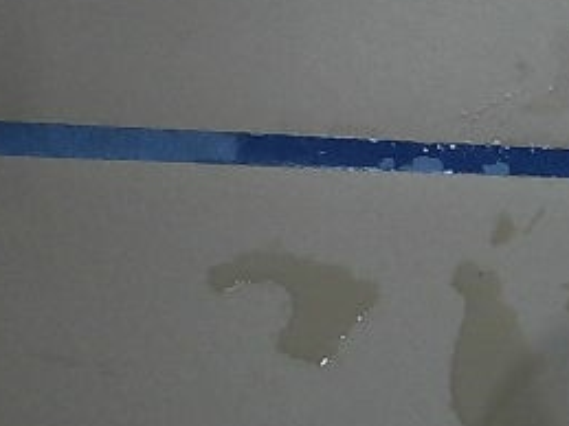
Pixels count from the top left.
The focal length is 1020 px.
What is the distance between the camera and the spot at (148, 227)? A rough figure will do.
Around 308 millimeters.

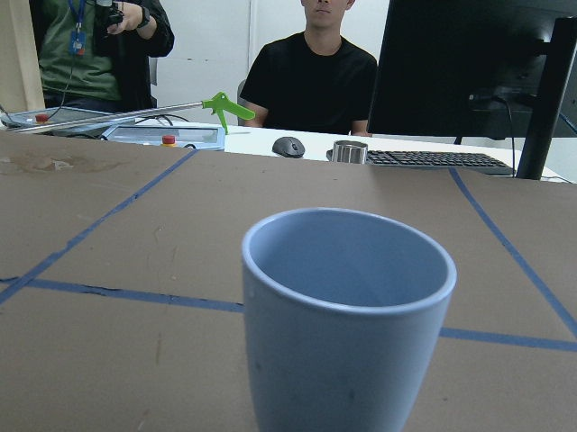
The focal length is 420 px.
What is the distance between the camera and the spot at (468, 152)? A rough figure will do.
Around 1155 millimeters.

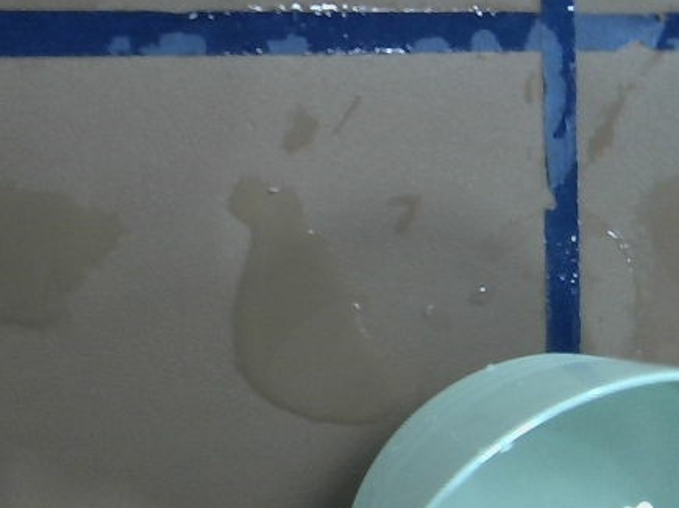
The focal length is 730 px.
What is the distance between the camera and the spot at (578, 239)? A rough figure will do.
Around 196 millimeters.

